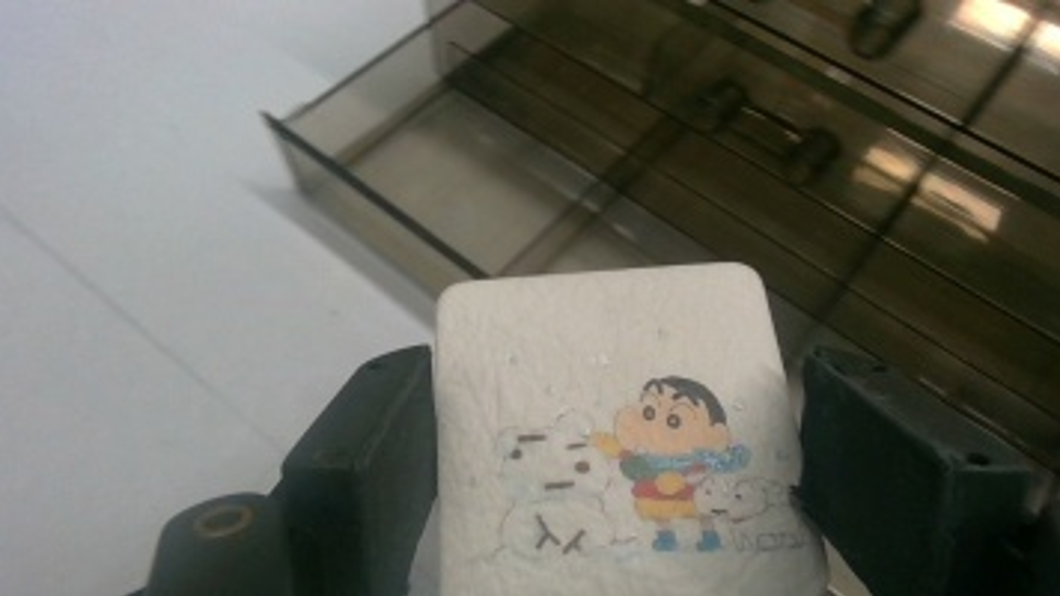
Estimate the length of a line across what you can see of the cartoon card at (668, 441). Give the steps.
Physical span ≈ 4.8 cm
Edges: (442, 460), (796, 431)
Span in the image = sqrt((796 - 442)^2 + (460 - 431)^2) = 355 px
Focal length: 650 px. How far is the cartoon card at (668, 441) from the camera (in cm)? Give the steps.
Distance = focal length * physical span / span in the image = 650 * 4.8 / 355 = 8.8 cm
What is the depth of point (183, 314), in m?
0.18
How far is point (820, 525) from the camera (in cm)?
8.3
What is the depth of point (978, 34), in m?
0.12
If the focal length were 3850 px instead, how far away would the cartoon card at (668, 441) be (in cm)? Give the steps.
Distance = focal length * physical span / span in the image = 3850 * 4.8 / 355 = 52.1 cm
